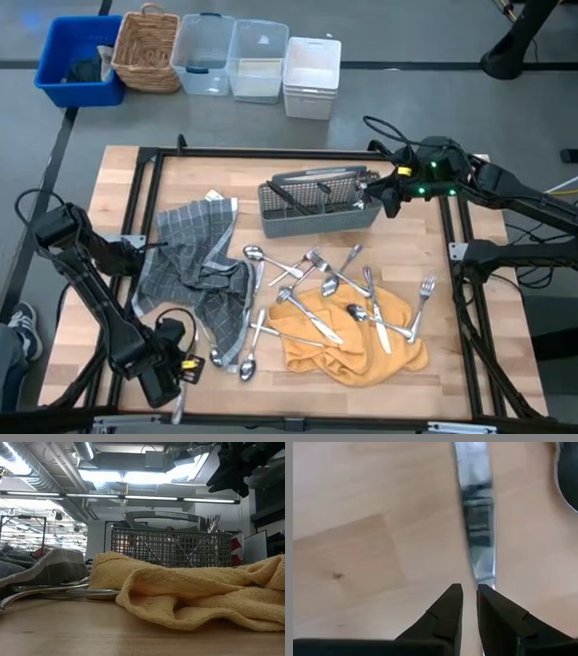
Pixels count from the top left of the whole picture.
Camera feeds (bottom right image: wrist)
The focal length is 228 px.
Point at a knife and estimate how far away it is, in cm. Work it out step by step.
Position in the image: (474, 509)
Opposite edges: (462, 508), (493, 503)
Span in pixels = sqrt((493 - 462)^2 + (508 - 503)^2) = 31 px
True span: about 1.8 cm
Depth = focal length * true span / span in pixels = 228 * 1.8 / 31 = 13.2 cm
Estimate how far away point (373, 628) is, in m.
0.16
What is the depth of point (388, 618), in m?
0.15
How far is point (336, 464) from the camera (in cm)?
11.7
